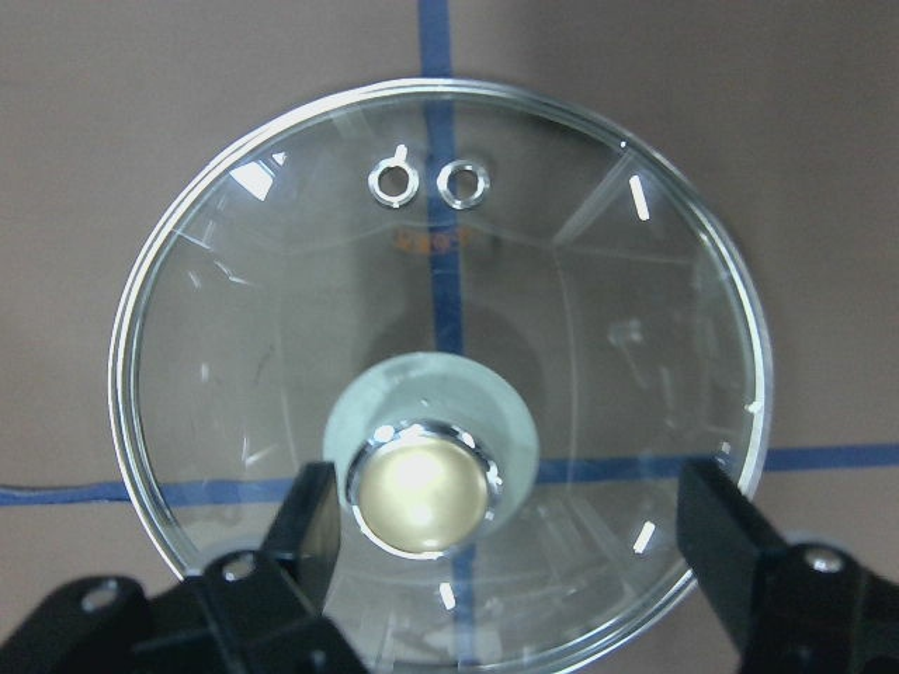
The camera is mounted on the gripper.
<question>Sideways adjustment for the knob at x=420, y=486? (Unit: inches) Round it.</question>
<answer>1 in to the left</answer>
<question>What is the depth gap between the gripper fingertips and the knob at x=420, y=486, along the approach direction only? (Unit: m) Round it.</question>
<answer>Approximately 0.02 m</answer>
